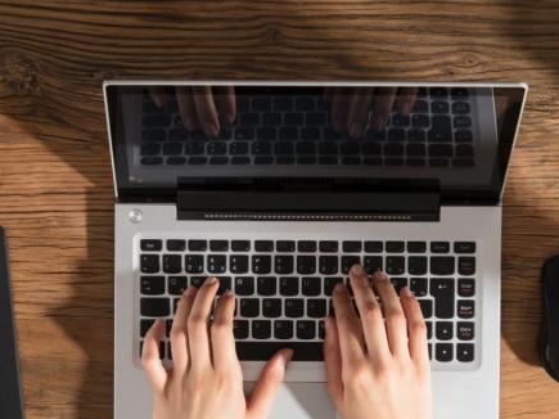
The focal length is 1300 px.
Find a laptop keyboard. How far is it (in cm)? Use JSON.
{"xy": [307, 289], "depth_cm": 108.5}
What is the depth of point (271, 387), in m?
1.075
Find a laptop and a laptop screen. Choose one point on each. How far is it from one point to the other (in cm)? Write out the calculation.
Laptop: at (309, 239), depth ~ 108.5 cm
Laptop screen: at (314, 136), depth ~ 103.0 cm
Offset across the image ~ 8.1 cm
Depth offset = 108.5 - 103.0 = 5.5 cm
Total distance = sqrt(offset across the image**2 + depth offset**2) = sqrt(8.1**2 + 5.5**2) = 9.8 cm
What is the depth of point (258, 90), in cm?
99.9
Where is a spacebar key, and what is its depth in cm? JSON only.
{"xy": [275, 346], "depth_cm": 108.5}
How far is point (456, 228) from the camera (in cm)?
108.2
